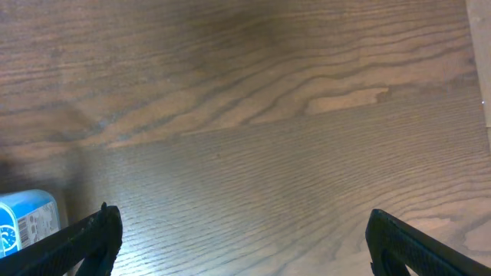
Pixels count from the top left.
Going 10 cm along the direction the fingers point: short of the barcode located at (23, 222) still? No
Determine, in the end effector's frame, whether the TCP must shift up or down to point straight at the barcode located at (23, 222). Down
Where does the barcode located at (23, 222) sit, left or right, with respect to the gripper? left
